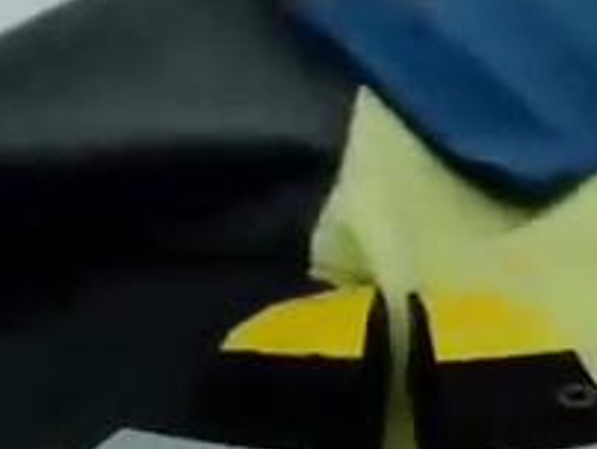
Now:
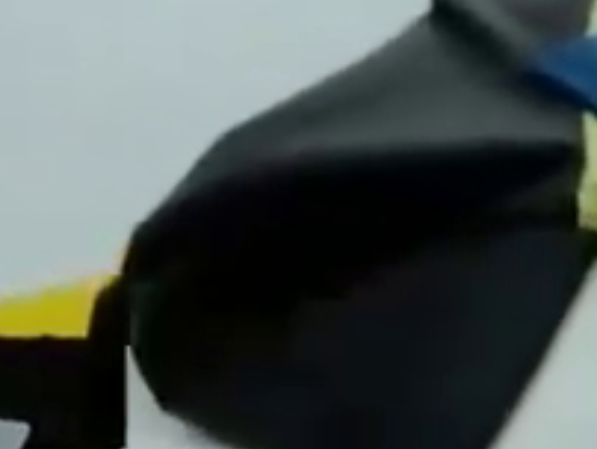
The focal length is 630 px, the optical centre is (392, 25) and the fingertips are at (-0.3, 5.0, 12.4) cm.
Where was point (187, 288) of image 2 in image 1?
out of view
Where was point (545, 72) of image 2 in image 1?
[317, 26]
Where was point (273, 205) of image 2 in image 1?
out of view
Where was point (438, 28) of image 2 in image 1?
out of view
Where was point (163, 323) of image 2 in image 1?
out of view
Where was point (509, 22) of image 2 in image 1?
out of view
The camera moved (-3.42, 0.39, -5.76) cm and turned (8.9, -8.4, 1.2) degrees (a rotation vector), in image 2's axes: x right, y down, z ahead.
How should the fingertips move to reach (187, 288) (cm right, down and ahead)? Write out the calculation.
Match in image 1: out of view, so can't triangulate
Depth ≈ 14.8 cm
Right of the camera ≈ -5.3 cm
Down from the camera ≈ 6.9 cm
Offset = (right, down, depth) - fingertips = (-5.3, 6.9, 14.8) - (-0.3, 5.0, 12.4) = (-5.0, 1.9, 2.4) cm
If I closed now, would that point be between the fingertips? no
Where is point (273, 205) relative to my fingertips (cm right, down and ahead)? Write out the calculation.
Match in image 1: out of view, so can't triangulate
Depth ≈ 16.4 cm
Right of the camera ≈ -3.2 cm
Down from the camera ≈ 4.9 cm
Offset = (right, down, depth) - fingertips = (-3.2, 4.9, 16.4) - (-0.3, 5.0, 12.4) = (-2.9, -0.1, 4.0) cm
If I closed now, would that point be between the fingertips? no
